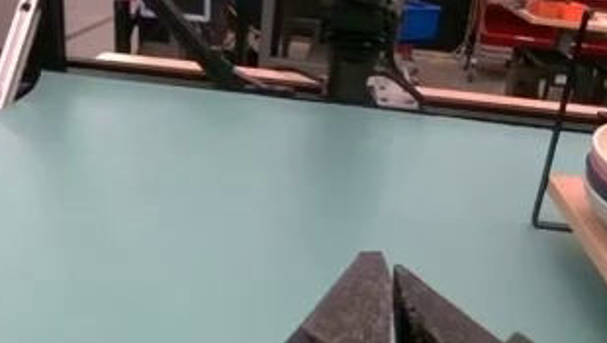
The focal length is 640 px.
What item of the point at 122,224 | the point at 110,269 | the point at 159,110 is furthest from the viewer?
the point at 159,110

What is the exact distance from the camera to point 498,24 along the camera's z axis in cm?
346.3

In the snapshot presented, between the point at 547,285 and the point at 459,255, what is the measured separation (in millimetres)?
62

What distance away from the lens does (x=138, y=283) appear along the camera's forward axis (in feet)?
1.274

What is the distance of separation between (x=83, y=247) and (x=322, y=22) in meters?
0.394

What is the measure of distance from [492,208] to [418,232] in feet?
0.282

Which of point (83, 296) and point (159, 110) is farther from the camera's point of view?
point (159, 110)

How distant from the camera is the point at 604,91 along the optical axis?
104.82 inches

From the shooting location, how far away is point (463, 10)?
352.4cm

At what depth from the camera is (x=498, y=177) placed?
23.17 inches

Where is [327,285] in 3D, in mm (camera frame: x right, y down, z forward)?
(16, 72, 404)

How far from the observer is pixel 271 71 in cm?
79.9

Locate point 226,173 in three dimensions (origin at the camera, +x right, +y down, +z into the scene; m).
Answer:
(-0.065, 0.001, 0.540)

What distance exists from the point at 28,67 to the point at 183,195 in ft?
1.077

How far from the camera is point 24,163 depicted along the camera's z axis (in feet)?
1.716

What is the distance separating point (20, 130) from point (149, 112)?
4.96 inches

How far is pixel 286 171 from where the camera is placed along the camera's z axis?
1.820 feet

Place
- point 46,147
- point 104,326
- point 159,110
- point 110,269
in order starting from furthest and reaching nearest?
point 159,110 > point 46,147 > point 110,269 > point 104,326

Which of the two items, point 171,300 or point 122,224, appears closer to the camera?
point 171,300

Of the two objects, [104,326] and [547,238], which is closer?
[104,326]

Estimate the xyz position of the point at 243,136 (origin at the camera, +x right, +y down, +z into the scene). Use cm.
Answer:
(-5.8, -3.5, 62.3)

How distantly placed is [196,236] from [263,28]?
7.298ft

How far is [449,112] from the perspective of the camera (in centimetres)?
74.0
